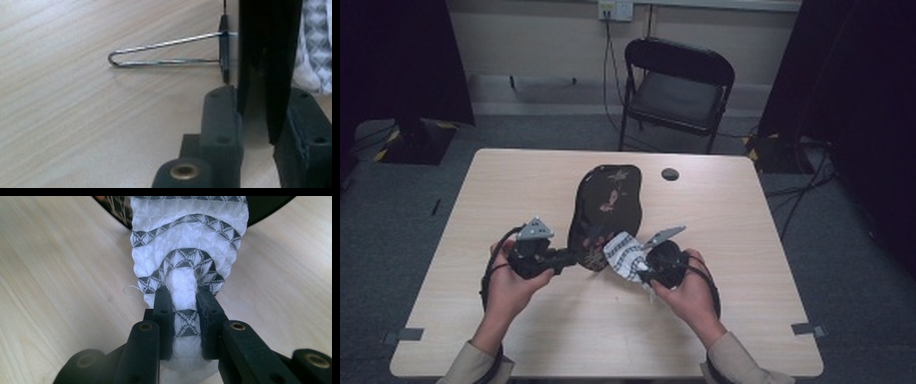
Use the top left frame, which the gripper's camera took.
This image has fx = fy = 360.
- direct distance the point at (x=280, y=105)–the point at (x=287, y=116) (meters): 0.007
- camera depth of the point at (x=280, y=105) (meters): 0.080
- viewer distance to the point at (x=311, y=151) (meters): 0.071
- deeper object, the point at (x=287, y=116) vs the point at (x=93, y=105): point at (x=93, y=105)
